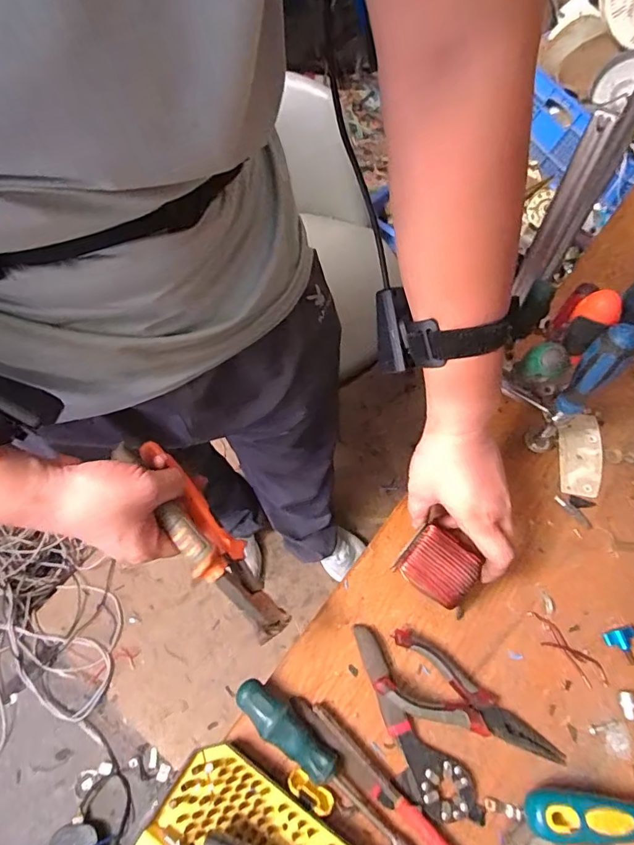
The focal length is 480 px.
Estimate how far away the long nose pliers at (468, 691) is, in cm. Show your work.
Edges: (400, 629), (561, 765)
True span parallel to the image plane ≈ 17.5 cm
Span in pixels = √((561 - 400)² + (765 - 629)²) = 211 px
Distance from the camera = focal length × true span / span in pixels = 480 × 17.5 / 211 = 39.8 cm
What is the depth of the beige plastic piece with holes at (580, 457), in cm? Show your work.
Edges: (578, 413), (583, 499)
True span parallel to the image plane ≈ 9.3 cm
Span in pixels = √((583 - 578)² + (499 - 413)²) = 86 px
Distance from the camera = focal length × true span / span in pixels = 480 × 9.3 / 86 = 51.9 cm
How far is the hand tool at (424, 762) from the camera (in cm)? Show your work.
Edges: (376, 633), (431, 820)
True span parallel to the image plane ≈ 16.2 cm
Span in pixels = √((431 - 376)² + (820 - 633)²) = 195 px
Distance from the camera = focal length × true span / span in pixels = 480 × 16.2 / 195 = 39.9 cm
